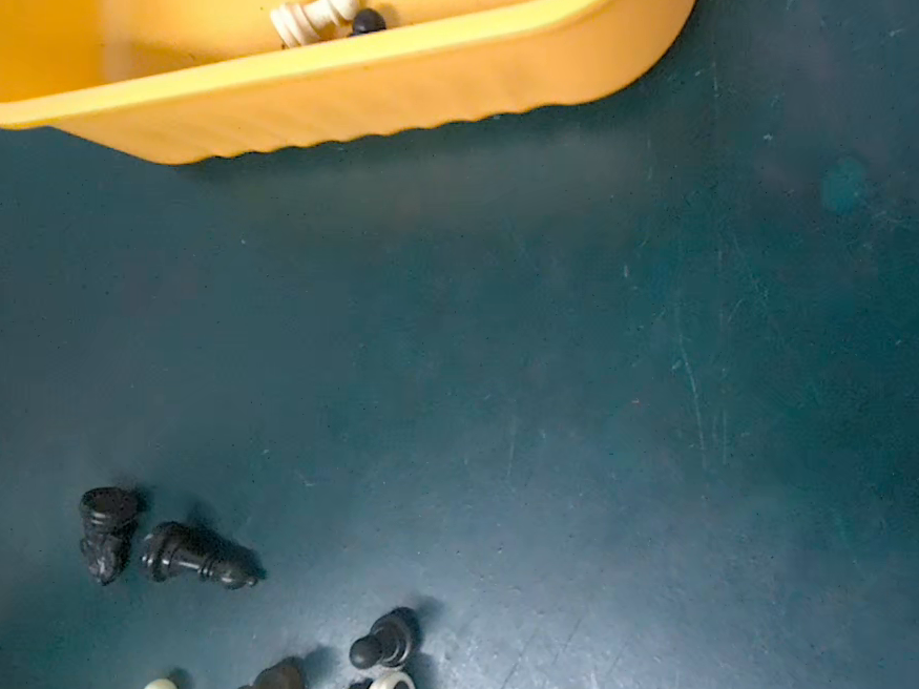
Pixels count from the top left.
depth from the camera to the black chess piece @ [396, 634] 0.23 m from the camera.
